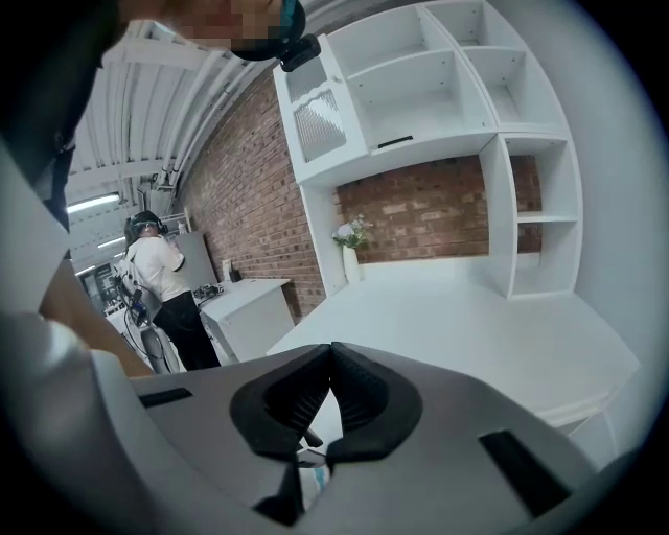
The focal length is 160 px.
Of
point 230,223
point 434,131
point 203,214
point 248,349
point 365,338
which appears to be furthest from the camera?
point 203,214

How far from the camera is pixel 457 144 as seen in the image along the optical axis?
35.3 centimetres

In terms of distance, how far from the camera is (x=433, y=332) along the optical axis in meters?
0.36

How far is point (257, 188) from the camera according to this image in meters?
1.10

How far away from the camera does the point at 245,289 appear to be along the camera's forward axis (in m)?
1.17

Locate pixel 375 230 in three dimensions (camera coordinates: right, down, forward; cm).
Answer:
(21.1, -16.7, 79.0)

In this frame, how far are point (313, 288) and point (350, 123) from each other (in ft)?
3.25

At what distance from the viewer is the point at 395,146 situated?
1.255ft

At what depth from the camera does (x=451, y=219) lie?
60.5cm

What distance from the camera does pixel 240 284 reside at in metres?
1.36

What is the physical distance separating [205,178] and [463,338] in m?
2.54

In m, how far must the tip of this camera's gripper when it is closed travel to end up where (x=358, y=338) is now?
0.36

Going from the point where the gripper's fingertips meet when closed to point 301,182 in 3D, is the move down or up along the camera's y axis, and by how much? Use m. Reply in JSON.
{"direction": "up", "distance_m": 0.362}

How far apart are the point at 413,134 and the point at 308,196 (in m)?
0.51

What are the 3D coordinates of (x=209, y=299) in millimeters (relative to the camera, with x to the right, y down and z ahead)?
(-1028, 301, 1091)

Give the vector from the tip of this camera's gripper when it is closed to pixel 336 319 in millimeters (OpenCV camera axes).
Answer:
(12, 142, 423)

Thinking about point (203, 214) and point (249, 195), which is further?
point (203, 214)

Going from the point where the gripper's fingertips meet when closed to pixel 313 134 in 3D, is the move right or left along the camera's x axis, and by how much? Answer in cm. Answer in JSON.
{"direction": "left", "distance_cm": 7.0}

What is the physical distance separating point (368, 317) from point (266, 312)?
777 millimetres

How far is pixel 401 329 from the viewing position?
1.345 feet

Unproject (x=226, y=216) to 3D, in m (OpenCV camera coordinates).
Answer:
(-1.129, -0.481, 1.435)

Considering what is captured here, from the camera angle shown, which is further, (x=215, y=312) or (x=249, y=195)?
(x=249, y=195)

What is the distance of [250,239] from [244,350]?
36.43 inches

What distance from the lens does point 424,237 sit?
686 millimetres

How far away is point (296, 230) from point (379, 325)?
0.82m

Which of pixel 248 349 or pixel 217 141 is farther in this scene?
pixel 217 141

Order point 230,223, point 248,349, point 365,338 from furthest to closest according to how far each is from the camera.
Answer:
point 230,223
point 248,349
point 365,338
